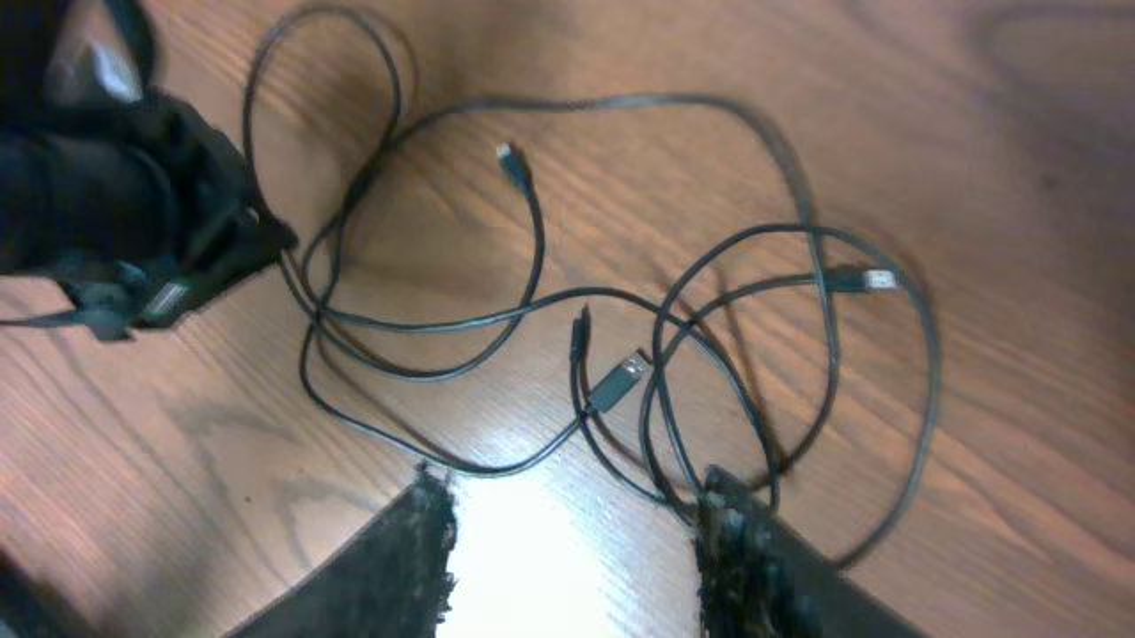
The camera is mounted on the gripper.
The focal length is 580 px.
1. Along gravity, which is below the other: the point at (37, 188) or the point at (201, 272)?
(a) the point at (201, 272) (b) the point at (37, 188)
(a)
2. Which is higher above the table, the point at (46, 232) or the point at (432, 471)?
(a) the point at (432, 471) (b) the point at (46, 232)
(b)
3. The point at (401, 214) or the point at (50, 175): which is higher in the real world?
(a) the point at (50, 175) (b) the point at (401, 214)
(a)
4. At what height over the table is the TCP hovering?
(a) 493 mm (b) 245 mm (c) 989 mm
(b)
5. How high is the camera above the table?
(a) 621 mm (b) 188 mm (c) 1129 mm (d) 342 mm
(d)
